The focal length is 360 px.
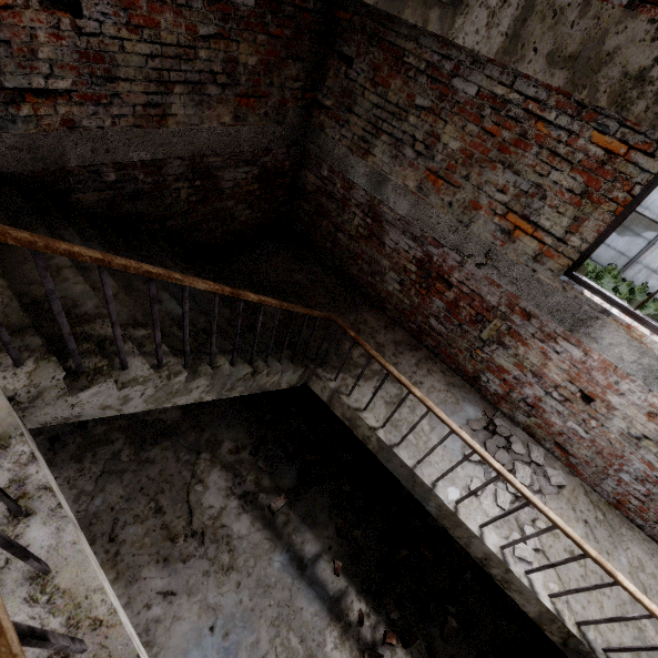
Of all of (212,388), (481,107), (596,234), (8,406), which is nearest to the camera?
(8,406)

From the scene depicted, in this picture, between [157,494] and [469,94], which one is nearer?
[469,94]

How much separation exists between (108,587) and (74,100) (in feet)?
11.6

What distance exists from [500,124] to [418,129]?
2.87 ft

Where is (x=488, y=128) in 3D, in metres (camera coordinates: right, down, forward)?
(1.54, -1.94, 3.38)

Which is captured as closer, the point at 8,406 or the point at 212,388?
the point at 8,406

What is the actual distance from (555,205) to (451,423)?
2.23 m

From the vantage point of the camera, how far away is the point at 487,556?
3403 mm

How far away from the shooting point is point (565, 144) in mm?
3038

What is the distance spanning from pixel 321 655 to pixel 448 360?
145 inches

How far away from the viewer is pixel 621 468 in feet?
12.4

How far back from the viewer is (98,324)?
227 centimetres

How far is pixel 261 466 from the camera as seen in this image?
4.99m

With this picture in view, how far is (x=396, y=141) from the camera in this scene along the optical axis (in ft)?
13.4

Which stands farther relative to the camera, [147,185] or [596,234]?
[147,185]

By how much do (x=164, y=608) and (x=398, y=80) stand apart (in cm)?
618

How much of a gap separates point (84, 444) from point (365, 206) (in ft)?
15.8

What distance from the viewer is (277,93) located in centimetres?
422

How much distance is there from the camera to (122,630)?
1146mm

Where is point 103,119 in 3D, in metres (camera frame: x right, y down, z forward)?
(-2.01, -1.88, 3.18)

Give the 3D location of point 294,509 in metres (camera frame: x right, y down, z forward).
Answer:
(-0.46, 2.43, 4.81)

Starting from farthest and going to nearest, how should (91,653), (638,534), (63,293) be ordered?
(638,534), (63,293), (91,653)

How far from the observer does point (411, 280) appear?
468 cm
